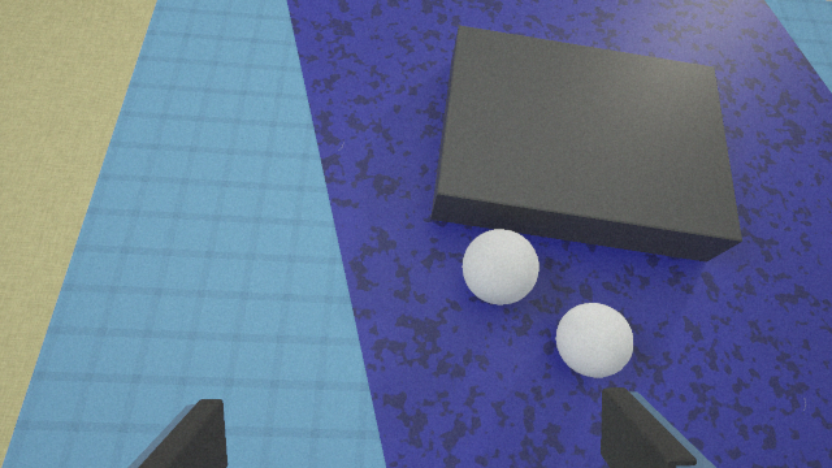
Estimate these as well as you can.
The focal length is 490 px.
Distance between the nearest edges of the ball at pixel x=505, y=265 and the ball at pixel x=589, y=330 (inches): 0.9 in
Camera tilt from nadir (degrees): 24 deg
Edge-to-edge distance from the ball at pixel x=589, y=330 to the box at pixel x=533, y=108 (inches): 1.9 in
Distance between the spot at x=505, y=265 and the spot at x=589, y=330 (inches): 2.1 in
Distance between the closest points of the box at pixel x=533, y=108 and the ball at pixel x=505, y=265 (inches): 0.5 in
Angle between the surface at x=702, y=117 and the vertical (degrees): 90 deg
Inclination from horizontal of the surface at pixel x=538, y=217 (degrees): 90 deg
